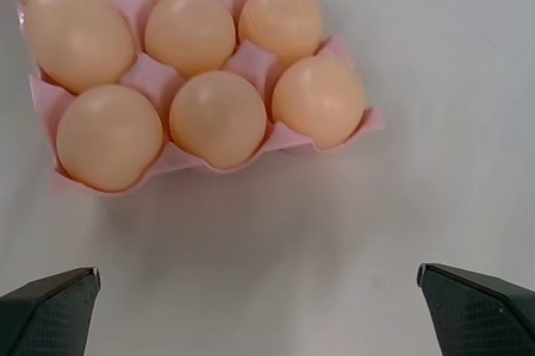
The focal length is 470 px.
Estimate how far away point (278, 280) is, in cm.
18.1
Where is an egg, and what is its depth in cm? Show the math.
Position in the image: (217, 119)
Edges: (177, 94), (261, 141)
Apparent size = sqrt((261 - 177)^2 + (141 - 94)^2) = 96 px
Real size ≈ 3.5 cm
Depth = focal length * real size / apparent size = 470 * 3.5 / 96 = 17.1 cm
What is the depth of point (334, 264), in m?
0.184
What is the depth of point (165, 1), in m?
0.180
